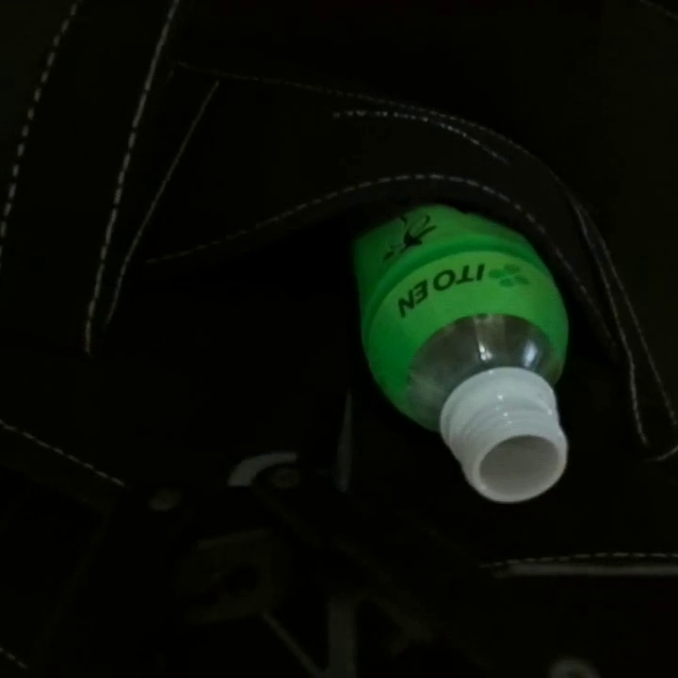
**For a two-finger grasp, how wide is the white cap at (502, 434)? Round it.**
about 3 centimeters

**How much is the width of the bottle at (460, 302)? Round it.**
about 6 centimeters

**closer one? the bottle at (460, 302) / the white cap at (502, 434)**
the white cap

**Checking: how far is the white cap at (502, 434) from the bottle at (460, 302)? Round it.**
about 4 centimeters

